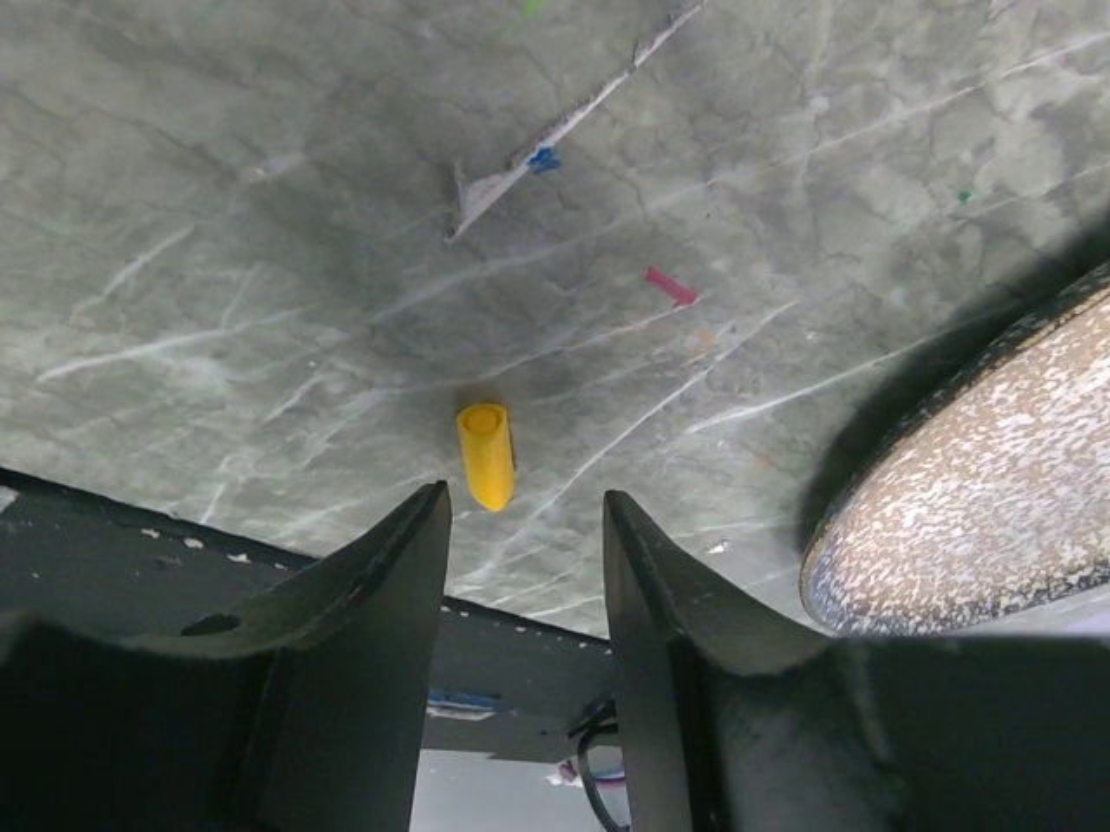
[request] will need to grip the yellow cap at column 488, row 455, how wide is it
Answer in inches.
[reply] about 0.5 in
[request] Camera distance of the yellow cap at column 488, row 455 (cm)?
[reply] about 17.1 cm
